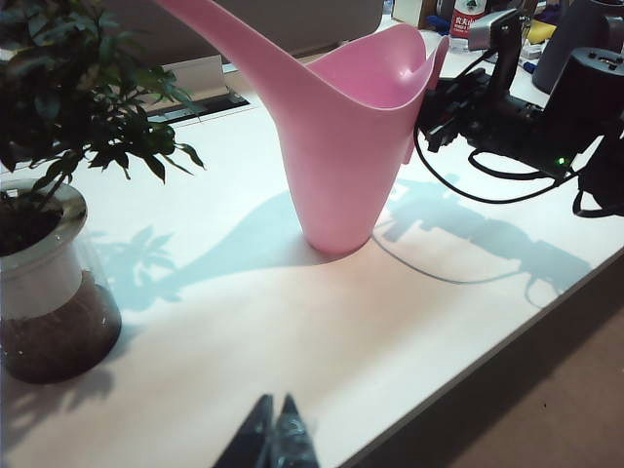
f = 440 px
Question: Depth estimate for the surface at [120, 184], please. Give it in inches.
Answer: 22.8 in.

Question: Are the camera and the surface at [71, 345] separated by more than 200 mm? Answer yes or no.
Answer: Yes.

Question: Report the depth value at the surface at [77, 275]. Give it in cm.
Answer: 34.9 cm.

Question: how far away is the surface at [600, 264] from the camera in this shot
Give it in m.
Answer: 0.510 m.

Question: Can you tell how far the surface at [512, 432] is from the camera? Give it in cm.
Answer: 86.4 cm.

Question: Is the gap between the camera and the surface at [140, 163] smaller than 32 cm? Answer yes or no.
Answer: No.

